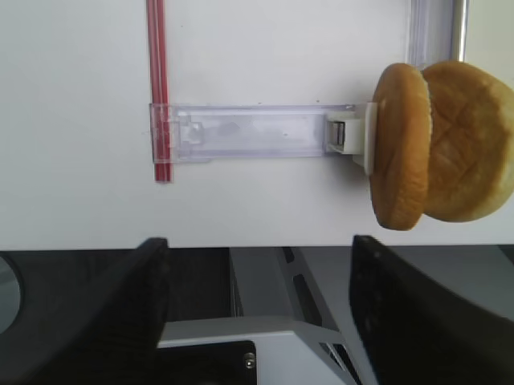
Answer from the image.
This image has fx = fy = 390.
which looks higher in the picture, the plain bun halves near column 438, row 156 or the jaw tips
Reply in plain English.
In the picture, the plain bun halves near column 438, row 156 appears higher than the jaw tips.
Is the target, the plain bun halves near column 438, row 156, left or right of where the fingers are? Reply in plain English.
Relative to my fingers, the plain bun halves near column 438, row 156 is on my right.
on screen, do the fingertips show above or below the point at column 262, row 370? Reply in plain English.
The fingertips appear above the point at column 262, row 370 in the 2D image.
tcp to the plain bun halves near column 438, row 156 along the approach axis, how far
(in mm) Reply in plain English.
Moving straight along its axis, the tool tip reaches the level of the plain bun halves near column 438, row 156 after 107 mm.
